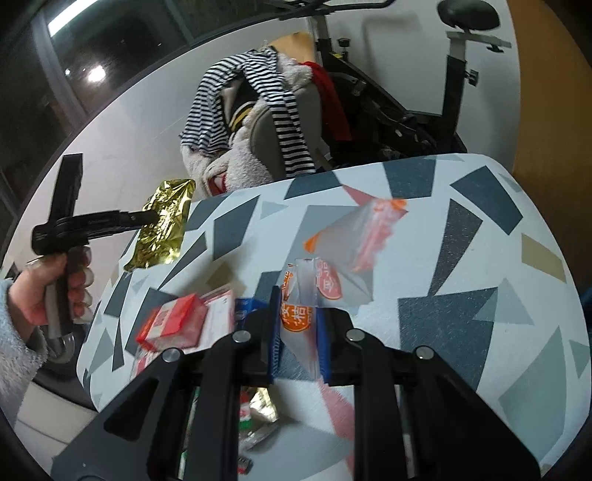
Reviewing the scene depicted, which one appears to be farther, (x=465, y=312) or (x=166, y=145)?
(x=166, y=145)

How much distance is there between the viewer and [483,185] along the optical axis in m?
0.26

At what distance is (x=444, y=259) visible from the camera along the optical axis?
219 mm

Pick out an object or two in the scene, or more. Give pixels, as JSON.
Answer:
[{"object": "blue packet", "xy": [245, 306]}, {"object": "exercise bike", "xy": [417, 111]}, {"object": "clear plastic wrapper", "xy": [344, 251]}]

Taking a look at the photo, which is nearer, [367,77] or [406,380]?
[406,380]

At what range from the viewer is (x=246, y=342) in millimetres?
73

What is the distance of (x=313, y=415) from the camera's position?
0.17 metres

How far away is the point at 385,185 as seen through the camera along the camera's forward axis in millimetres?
339

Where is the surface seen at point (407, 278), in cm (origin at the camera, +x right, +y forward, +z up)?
(12.1, 22.7, -4.5)

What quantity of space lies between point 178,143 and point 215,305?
1030 millimetres

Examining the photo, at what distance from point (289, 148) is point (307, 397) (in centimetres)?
59.4

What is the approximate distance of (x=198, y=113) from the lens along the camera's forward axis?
29.55 inches

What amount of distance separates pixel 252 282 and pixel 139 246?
0.548 feet

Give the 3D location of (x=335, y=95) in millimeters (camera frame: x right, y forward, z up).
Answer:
(136, 675, 493)

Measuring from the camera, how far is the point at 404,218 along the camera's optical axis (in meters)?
0.28

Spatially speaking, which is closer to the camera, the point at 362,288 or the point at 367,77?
the point at 362,288

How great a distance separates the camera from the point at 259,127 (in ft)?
1.78

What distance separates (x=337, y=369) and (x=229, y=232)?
37.3 centimetres
